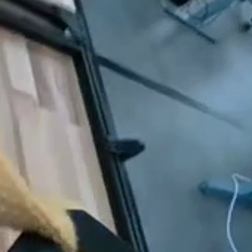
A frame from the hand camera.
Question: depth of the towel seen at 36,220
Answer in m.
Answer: 0.09 m

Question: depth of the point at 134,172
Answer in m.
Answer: 2.18 m

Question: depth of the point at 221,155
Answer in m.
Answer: 3.01 m

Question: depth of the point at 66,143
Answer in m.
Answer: 0.63 m

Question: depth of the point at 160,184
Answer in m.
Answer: 2.31 m

